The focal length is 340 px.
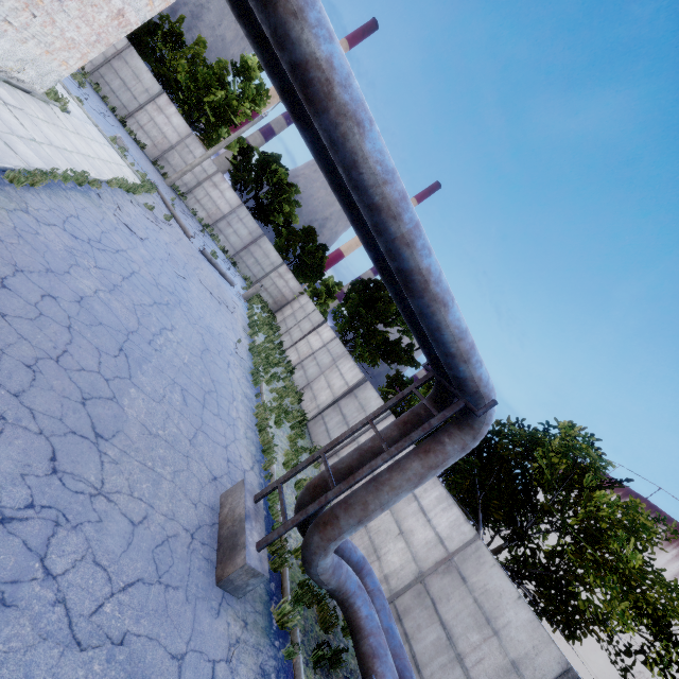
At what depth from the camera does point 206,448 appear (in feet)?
24.1

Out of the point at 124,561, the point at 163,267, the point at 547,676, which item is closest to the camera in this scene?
the point at 124,561

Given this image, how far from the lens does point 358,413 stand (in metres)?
15.2

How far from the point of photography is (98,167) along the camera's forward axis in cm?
1291

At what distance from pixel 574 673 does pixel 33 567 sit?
8.83 m

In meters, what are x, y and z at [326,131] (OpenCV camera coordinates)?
(-0.14, -2.20, 3.59)

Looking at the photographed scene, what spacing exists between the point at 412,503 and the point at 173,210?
760 inches

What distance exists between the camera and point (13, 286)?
17.4ft

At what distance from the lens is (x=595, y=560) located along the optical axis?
905cm

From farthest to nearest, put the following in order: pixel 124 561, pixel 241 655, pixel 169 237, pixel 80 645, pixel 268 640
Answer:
1. pixel 169 237
2. pixel 268 640
3. pixel 241 655
4. pixel 124 561
5. pixel 80 645

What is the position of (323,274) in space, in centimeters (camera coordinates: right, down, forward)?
(-171, -678, 3528)

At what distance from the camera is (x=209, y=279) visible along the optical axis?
1777cm

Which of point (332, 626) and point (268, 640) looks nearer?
point (268, 640)

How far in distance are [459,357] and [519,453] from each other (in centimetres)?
982

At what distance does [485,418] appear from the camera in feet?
18.5

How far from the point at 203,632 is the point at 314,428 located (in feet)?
38.0

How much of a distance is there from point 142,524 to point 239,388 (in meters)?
6.86

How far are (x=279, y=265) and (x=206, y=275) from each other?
1333cm

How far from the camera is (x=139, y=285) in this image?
31.2 feet

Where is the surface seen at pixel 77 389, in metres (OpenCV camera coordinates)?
(-3.98, 0.77, 5.16)

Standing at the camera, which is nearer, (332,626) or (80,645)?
(80,645)

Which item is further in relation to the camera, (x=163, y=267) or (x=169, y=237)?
(x=169, y=237)

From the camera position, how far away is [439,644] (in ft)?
25.2
